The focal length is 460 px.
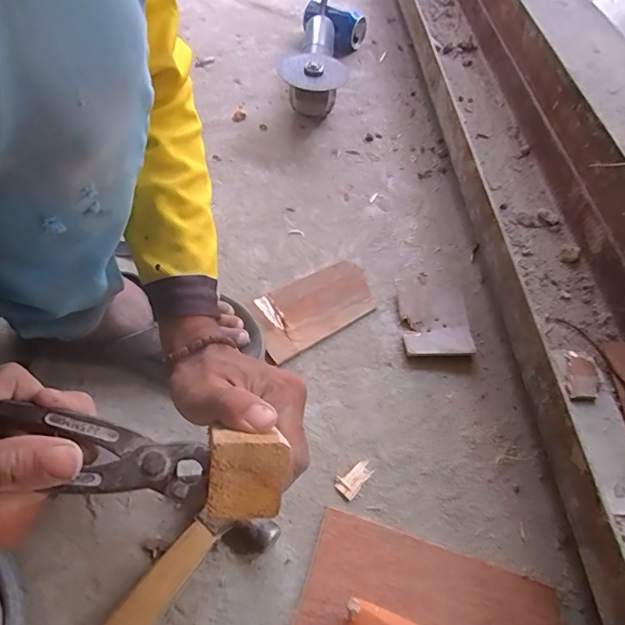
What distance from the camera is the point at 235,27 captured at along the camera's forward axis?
0.91 meters

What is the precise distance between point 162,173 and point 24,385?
6.49 inches

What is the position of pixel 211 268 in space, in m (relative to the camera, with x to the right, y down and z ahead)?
(-0.074, -0.032, 0.336)

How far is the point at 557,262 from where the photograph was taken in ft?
1.75

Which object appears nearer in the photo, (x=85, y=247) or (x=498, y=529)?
(x=85, y=247)

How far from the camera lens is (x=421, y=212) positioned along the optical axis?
63.1cm

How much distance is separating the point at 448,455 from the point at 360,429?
8.6 centimetres

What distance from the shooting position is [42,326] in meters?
0.39

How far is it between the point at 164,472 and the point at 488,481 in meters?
0.32

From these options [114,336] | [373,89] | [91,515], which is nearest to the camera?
[91,515]

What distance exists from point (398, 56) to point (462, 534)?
0.82 metres

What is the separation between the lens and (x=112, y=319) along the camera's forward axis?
0.44 meters

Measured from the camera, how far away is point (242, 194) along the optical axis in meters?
0.65

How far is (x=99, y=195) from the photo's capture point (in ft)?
0.73

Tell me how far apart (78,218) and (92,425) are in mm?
105

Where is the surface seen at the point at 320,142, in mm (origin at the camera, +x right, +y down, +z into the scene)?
(13, -262, 715)

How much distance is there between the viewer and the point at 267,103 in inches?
30.19

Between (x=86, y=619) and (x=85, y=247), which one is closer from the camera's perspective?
(x=85, y=247)

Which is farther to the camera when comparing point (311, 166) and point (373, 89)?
point (373, 89)

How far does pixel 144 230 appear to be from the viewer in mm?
329

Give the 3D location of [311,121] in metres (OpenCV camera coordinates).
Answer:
(-0.002, -0.304, 0.738)

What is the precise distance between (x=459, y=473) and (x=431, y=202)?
0.37 meters

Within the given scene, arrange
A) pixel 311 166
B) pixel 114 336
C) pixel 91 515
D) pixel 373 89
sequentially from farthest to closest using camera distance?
pixel 373 89, pixel 311 166, pixel 114 336, pixel 91 515
